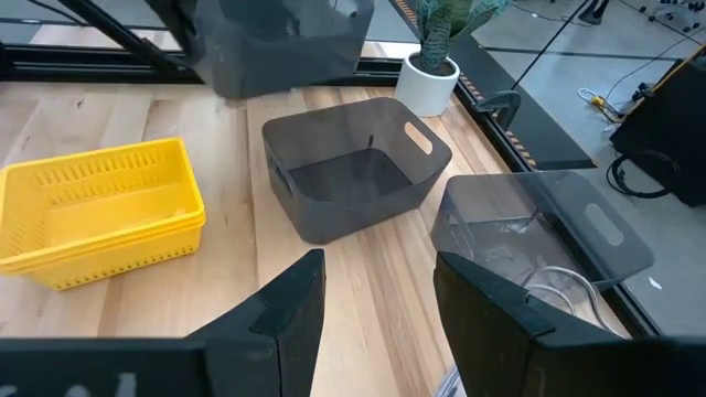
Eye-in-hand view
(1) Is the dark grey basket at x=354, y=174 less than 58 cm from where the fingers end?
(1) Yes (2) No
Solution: 1
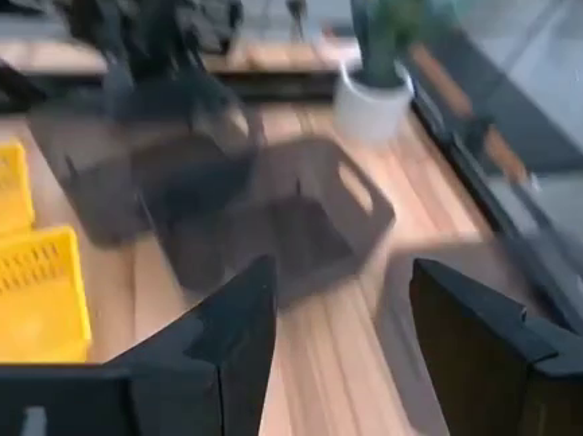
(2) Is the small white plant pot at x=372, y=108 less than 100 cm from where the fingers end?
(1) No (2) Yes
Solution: 2
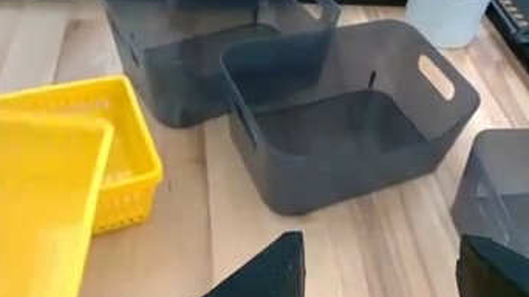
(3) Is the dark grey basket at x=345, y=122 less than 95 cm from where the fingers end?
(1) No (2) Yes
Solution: 2
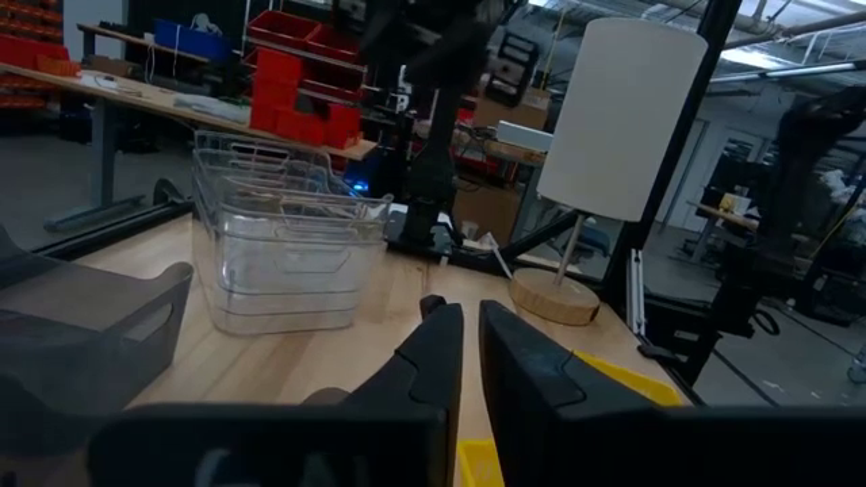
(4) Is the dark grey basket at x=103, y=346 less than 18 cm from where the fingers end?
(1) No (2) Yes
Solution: 1
